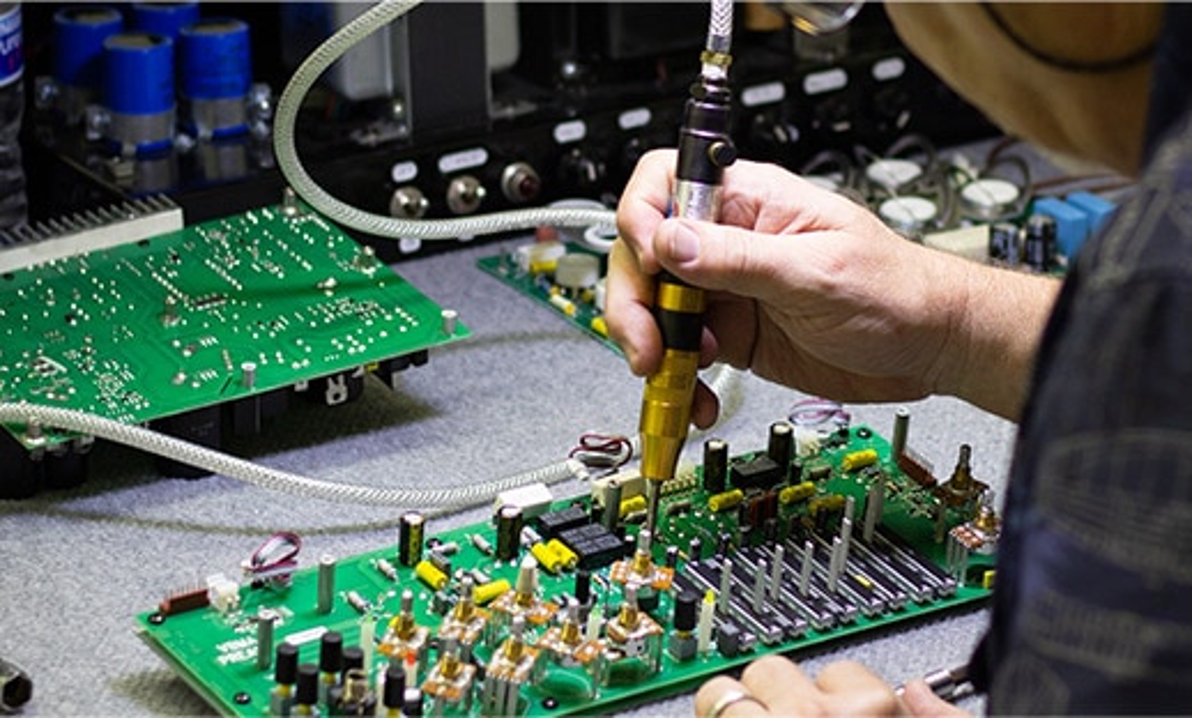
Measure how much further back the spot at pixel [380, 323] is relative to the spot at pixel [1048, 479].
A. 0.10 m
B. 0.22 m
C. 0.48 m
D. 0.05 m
C
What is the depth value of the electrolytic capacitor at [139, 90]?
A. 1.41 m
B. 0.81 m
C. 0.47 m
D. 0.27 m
A
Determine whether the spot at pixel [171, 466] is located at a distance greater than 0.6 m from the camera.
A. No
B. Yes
B
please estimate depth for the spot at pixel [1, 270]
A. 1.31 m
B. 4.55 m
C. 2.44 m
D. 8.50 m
A
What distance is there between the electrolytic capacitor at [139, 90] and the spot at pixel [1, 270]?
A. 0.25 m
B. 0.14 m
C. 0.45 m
B
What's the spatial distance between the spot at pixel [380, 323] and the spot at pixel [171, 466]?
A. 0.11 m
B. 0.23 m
A
